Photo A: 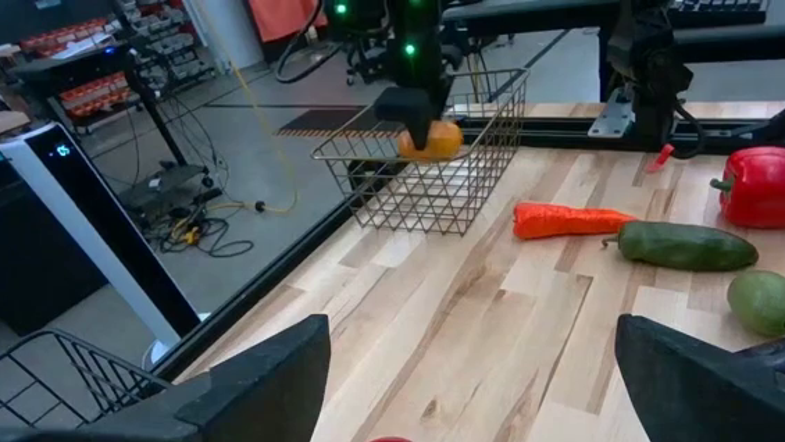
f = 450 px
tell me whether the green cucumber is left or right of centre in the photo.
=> right
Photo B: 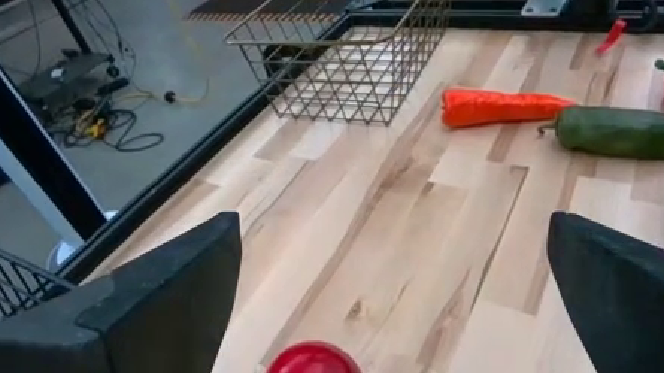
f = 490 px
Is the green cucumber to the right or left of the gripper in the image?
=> right
